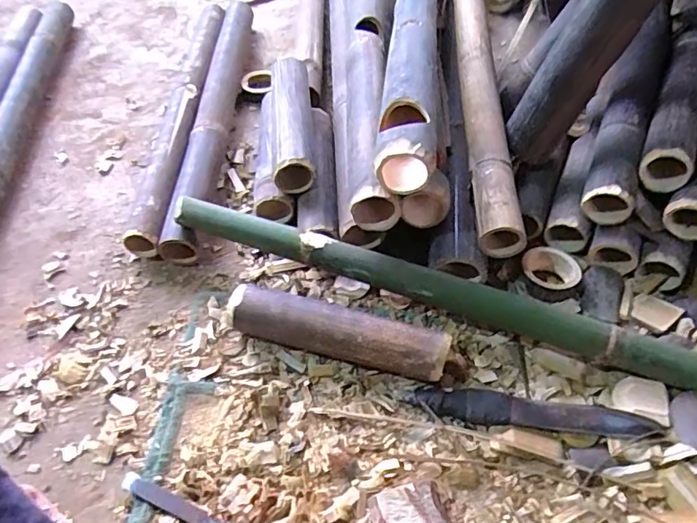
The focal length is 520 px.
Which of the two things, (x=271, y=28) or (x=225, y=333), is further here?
(x=271, y=28)

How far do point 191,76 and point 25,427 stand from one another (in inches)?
24.27

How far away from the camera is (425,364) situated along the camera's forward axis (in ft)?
1.88

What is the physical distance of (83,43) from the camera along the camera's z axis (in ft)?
3.41

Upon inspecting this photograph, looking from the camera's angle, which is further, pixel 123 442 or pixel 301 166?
pixel 301 166

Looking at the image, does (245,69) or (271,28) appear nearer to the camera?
(245,69)

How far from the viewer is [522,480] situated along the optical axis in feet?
1.78

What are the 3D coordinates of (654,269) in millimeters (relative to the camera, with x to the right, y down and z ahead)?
(391, 10, 673)

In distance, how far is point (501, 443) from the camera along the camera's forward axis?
55.6cm

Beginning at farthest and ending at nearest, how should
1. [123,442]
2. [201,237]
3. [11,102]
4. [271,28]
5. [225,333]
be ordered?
[271,28]
[11,102]
[201,237]
[225,333]
[123,442]

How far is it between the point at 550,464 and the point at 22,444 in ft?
1.88

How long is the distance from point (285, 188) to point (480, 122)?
281 mm

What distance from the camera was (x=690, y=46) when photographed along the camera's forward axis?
34.65 inches

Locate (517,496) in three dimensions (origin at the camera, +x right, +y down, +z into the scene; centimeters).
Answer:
(17.3, 24.0, 53.5)

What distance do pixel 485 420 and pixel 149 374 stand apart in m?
0.39

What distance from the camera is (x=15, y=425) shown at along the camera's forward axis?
577 mm

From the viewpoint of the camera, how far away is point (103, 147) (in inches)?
33.73

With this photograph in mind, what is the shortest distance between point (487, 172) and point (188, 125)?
473 millimetres

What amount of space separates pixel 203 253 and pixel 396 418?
0.36 metres

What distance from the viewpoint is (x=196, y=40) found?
0.99m

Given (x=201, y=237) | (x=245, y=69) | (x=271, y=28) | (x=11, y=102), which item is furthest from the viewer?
(x=271, y=28)

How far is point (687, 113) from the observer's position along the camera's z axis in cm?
69.1

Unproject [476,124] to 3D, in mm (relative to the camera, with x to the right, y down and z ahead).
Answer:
(175, -187, 713)
